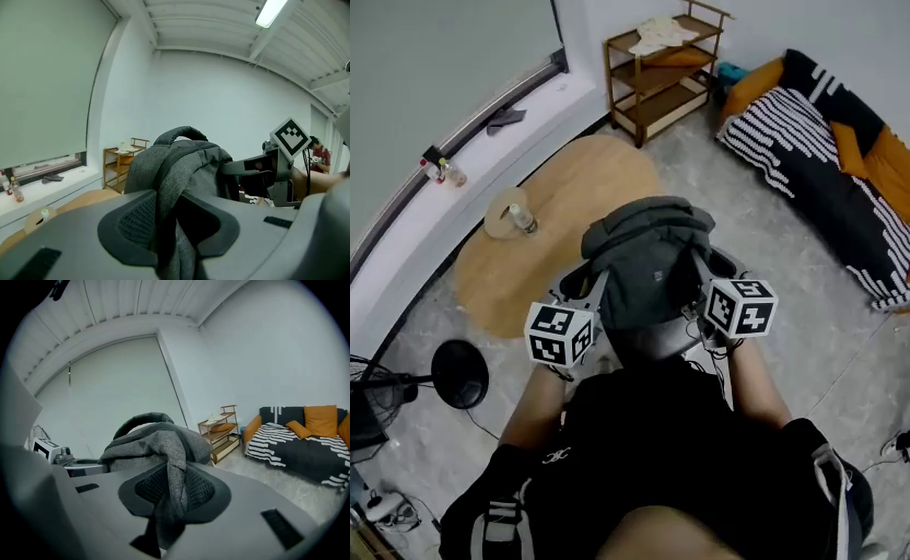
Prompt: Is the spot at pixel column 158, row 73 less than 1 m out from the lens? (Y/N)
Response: N

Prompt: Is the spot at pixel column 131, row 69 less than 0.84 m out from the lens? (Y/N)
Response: N

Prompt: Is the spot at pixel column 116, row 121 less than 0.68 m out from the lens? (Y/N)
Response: N

